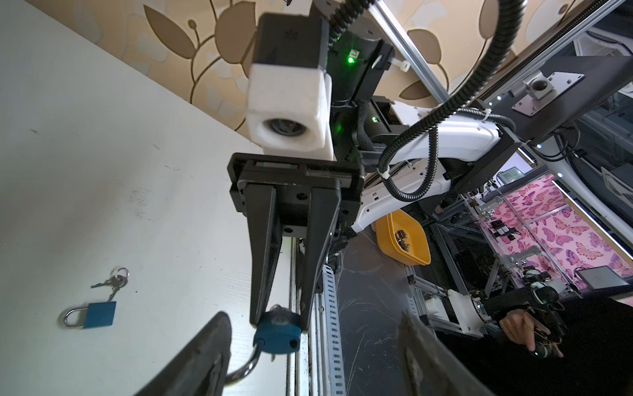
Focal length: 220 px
Q1. Seen from the wrist camera, is moving the blue padlock @ (278,330) toward the yellow bin @ (401,230) a move to the right or to the left?
A1. right

Q2. With the gripper fingers opening to 0.06 metres, is the blue padlock @ (278,330) too wide to fit between them? (yes/no)
A2. no

Q3. If someone dragged the yellow bin @ (401,230) to the blue padlock @ (278,330), would that drag bring the object closer to the camera or farther from it?
A3. closer

